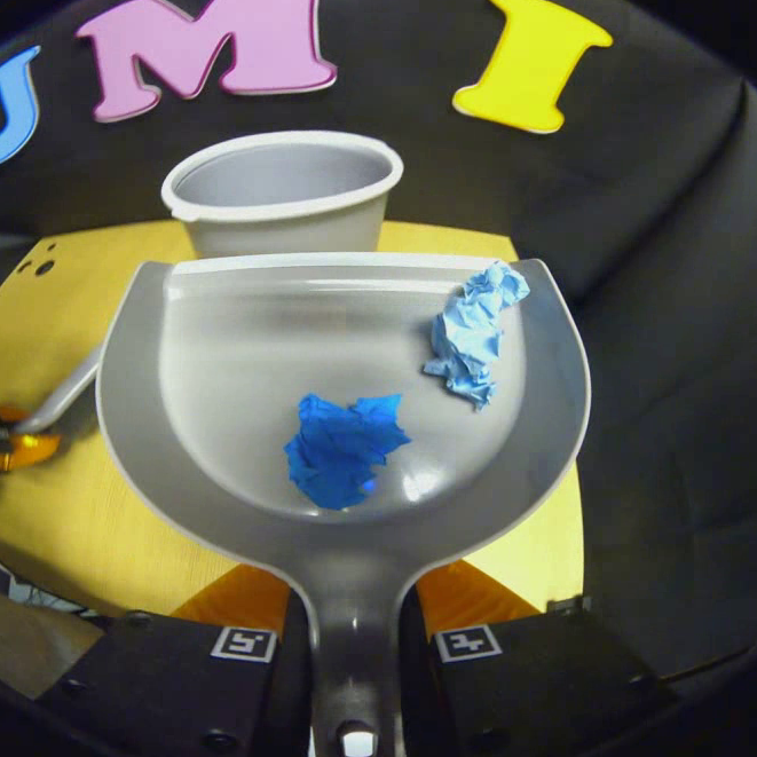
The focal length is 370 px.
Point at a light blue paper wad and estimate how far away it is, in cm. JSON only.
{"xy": [474, 333], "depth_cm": 16.2}
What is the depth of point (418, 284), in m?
0.174
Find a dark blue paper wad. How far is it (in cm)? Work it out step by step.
Pixel: (344, 447)
Opposite edges: (284, 451), (392, 453)
Apparent size = √((392 - 284)² + (453 - 451)²) = 108 px
Physical size ≈ 4.6 cm
Depth = focal length × physical size / apparent size = 370 × 4.6 / 108 = 15.8 cm
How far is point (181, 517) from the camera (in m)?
0.109
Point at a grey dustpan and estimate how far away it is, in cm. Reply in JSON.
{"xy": [209, 336], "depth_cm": 17.2}
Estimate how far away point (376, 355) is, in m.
0.169
